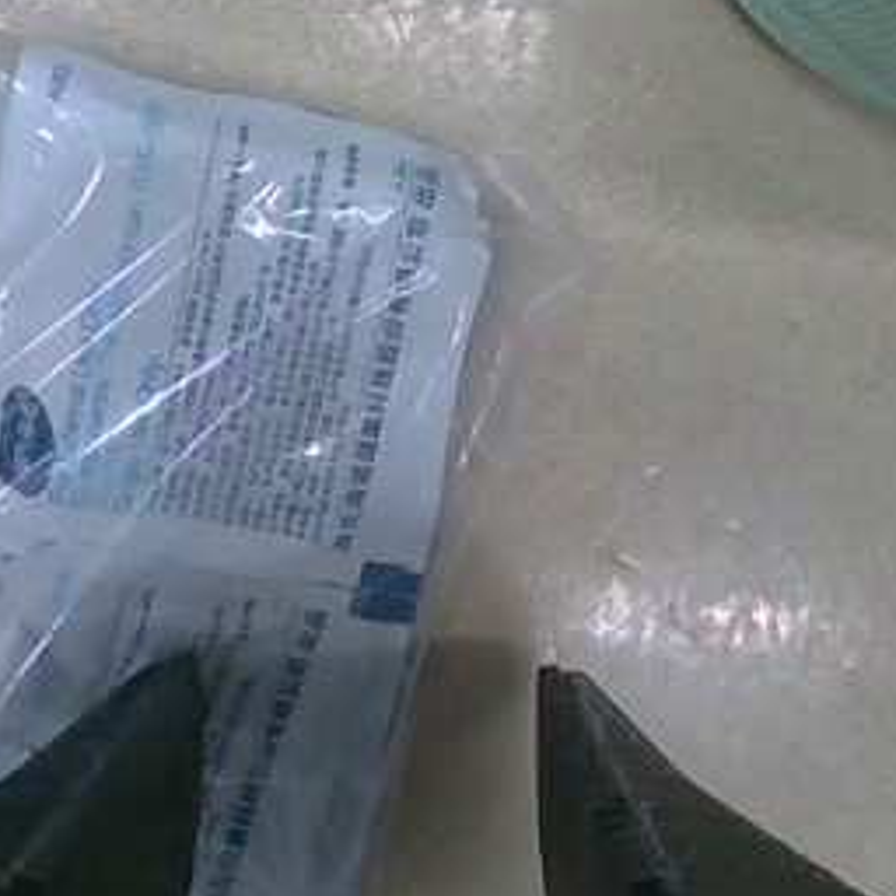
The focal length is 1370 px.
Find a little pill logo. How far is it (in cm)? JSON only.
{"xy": [22, 460], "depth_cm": 14.7}
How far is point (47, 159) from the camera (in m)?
0.140
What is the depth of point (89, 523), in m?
0.148
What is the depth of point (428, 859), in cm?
16.4
